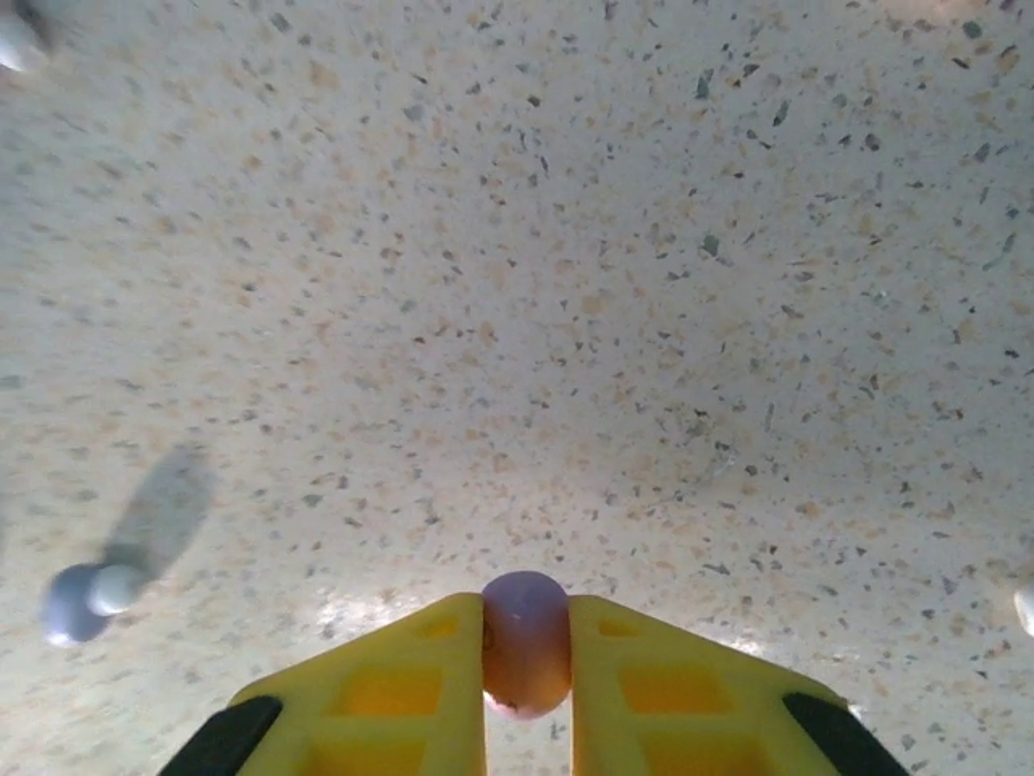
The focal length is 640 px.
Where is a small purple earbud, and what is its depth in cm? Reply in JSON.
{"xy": [525, 641], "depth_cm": 8.7}
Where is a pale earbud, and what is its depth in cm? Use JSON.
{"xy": [79, 598], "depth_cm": 16.3}
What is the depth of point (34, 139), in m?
0.166
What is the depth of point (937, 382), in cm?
12.3
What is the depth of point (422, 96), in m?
0.141
